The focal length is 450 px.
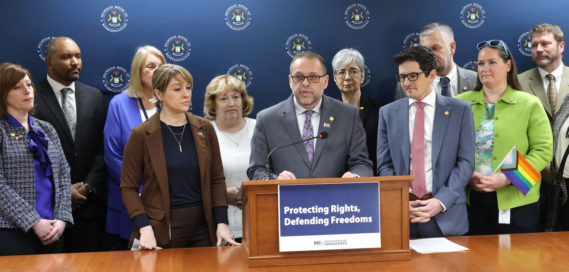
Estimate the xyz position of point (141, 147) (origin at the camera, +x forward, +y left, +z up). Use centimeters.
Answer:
(254, 80, -6)

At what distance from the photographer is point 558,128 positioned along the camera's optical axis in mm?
3523

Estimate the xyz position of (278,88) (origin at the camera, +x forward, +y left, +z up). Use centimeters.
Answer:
(401, 6, 42)

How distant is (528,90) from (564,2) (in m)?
1.13

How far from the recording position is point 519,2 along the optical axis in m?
4.23

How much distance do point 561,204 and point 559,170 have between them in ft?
0.83

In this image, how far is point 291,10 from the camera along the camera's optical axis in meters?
4.00

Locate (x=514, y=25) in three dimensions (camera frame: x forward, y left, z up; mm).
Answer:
(4219, -2142, 1034)

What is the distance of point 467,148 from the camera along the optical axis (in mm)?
2807

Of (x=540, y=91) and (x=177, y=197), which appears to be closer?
(x=177, y=197)

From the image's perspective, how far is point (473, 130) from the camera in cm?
287

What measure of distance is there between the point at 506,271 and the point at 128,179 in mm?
1925

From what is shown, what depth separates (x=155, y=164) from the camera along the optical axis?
250cm

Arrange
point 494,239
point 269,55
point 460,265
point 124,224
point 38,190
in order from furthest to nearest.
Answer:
point 269,55 > point 124,224 > point 38,190 > point 494,239 > point 460,265

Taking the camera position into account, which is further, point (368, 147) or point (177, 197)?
point (368, 147)

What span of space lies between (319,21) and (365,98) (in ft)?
2.73

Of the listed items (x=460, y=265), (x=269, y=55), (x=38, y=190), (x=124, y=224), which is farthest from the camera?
(x=269, y=55)

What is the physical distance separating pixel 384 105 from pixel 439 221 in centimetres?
109

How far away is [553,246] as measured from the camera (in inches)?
88.3

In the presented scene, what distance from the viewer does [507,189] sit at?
3107mm

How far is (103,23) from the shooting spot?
375cm

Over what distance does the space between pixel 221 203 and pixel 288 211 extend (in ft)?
2.58

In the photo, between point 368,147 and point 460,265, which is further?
point 368,147
